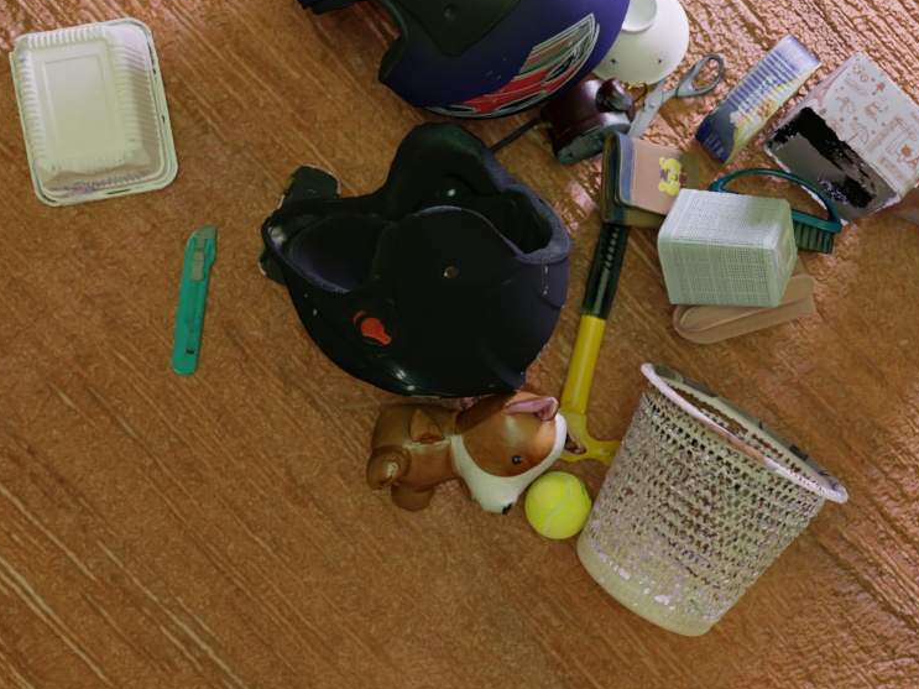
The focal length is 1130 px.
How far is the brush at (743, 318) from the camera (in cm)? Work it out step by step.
Edges: (674, 330), (813, 280)
Actual size across the view ≈ 15.0 cm
Size in pixels = √((813 - 674)² + (330 - 280)²) = 148 px
Depth = focal length · actual size / size in pixels = 1130 · 15.0 / 148 = 114.5 cm
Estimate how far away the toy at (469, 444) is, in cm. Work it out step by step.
Edges: (365, 469), (575, 449)
Actual size across the view ≈ 19.9 cm
Size in pixels = √((575 - 365)² + (469 - 449)²) = 211 px
Depth = focal length · actual size / size in pixels = 1130 · 19.9 / 211 = 106.6 cm
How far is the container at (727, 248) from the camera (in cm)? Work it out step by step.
Edges: (657, 248), (797, 248)
Actual size across the view ≈ 13.6 cm
Size in pixels = 797 - 657 = 140 px
Depth = focal length · actual size / size in pixels = 1130 · 13.6 / 140 = 109.8 cm
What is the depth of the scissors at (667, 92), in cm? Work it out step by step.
Edges: (622, 132), (725, 63)
Actual size across the view ≈ 13.0 cm
Size in pixels = √((725 - 622)² + (132 - 63)²) = 124 px
Depth = focal length · actual size / size in pixels = 1130 · 13.0 / 124 = 118.5 cm
